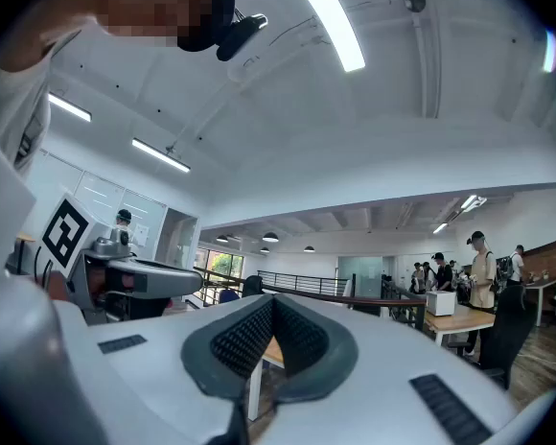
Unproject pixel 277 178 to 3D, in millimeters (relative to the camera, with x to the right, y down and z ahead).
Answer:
(-9, -826, 2665)

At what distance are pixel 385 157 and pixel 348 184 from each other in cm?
66.1

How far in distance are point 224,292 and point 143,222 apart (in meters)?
2.557

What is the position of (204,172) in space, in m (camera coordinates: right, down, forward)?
(-2.037, -1.401, 3.638)

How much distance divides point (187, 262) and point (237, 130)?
336.7cm

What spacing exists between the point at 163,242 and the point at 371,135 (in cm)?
513.5

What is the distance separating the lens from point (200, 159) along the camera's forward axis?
3217mm

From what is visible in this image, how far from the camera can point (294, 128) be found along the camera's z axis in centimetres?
246.8

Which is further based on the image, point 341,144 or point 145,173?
point 145,173

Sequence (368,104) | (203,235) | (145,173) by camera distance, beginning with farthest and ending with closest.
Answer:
(203,235)
(145,173)
(368,104)

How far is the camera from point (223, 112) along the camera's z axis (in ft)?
7.139

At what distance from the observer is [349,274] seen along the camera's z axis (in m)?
6.331

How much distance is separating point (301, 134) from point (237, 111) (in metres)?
1.299

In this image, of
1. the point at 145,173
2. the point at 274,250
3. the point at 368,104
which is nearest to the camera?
the point at 368,104

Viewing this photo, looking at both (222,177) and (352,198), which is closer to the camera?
(352,198)

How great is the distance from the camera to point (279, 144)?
287.0 cm

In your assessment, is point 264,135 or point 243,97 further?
point 264,135

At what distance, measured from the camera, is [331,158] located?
212.4 cm

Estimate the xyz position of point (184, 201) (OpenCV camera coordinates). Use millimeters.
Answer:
(-2465, -543, 3399)

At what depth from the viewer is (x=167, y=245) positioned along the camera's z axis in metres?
3.381

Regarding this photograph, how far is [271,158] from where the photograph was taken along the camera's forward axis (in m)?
2.969

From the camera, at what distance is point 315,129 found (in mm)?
2454

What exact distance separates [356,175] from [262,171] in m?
1.932
